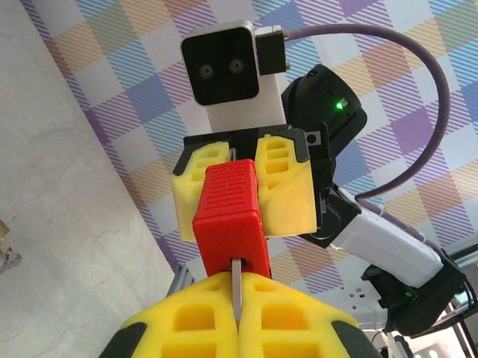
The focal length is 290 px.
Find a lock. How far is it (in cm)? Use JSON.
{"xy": [227, 216], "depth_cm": 8.6}
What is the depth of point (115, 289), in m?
0.429
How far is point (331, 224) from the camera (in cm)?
28.3
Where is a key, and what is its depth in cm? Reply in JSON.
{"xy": [236, 277], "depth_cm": 8.2}
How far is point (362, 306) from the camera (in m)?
0.407
